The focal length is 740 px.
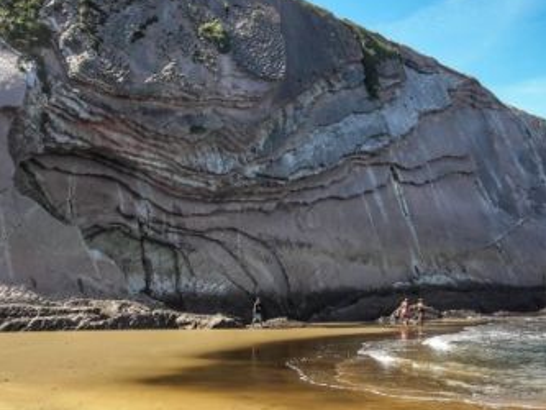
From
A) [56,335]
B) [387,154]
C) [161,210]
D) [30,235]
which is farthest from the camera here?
[387,154]

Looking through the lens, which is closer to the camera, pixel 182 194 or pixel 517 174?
pixel 182 194

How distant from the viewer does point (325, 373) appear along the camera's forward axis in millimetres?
11985

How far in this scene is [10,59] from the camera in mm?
22956

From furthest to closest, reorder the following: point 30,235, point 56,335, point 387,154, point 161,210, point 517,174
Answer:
1. point 517,174
2. point 387,154
3. point 161,210
4. point 30,235
5. point 56,335

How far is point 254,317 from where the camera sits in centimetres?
2433

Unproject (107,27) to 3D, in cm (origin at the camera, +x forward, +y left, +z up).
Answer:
(2559, 554, 590)

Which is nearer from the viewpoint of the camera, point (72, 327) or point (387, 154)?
point (72, 327)

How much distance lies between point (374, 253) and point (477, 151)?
10.1 meters

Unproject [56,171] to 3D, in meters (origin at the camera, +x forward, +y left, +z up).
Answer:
(23.99, 6.93, 1.04)

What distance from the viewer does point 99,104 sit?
79.6 feet

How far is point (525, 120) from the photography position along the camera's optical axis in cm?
4035

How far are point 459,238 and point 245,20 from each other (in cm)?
1314

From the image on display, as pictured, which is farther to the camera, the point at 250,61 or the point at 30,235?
the point at 250,61

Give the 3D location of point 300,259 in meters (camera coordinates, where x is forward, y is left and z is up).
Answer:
(27.63, -1.05, -2.08)

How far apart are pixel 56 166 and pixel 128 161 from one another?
7.56 ft

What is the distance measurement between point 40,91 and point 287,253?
10228 millimetres

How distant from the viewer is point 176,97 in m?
25.6

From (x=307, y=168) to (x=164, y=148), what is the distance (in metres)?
5.96

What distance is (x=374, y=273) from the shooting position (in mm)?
29160

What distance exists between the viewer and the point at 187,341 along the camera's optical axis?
1654 centimetres

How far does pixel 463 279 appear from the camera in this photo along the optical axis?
3149 cm

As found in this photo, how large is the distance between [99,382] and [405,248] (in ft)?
72.3
